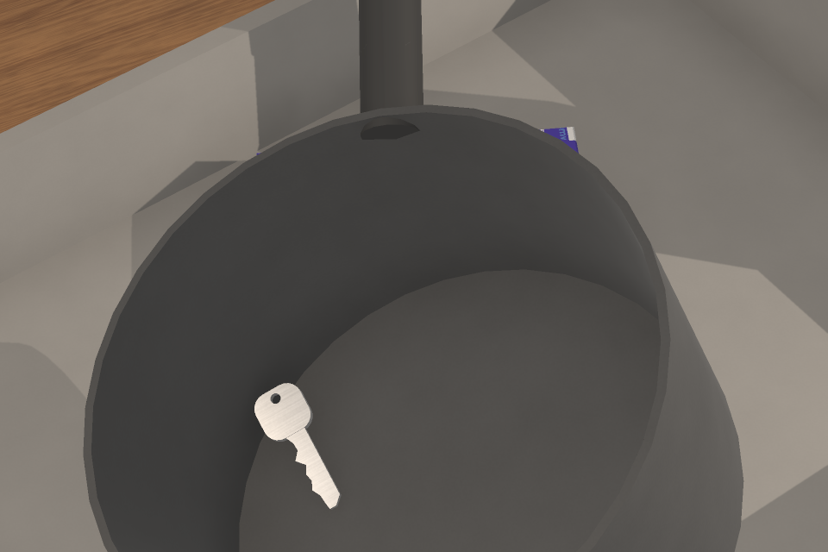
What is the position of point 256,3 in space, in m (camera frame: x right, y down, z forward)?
(-0.152, -0.264, 2.049)

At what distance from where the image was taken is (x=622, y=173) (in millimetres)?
956

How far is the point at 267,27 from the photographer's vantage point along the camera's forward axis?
3.040 feet

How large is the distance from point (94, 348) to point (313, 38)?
0.171 metres

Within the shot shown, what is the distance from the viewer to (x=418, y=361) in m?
0.802

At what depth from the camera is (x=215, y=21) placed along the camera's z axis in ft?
6.671

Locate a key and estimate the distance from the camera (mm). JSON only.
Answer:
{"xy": [293, 429], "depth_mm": 792}

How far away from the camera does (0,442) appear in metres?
0.869

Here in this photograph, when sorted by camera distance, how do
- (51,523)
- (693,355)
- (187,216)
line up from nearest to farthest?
(693,355)
(187,216)
(51,523)

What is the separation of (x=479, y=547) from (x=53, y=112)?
0.276 m

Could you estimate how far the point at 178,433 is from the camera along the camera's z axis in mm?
759

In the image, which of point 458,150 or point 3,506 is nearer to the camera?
point 458,150

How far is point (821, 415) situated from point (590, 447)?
0.145m

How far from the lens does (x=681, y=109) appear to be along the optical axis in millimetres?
982

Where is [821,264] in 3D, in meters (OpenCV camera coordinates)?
(0.176, -0.005, 0.916)

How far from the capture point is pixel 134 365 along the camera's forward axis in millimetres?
732

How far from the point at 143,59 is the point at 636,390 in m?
1.305

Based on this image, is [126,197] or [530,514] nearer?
[530,514]
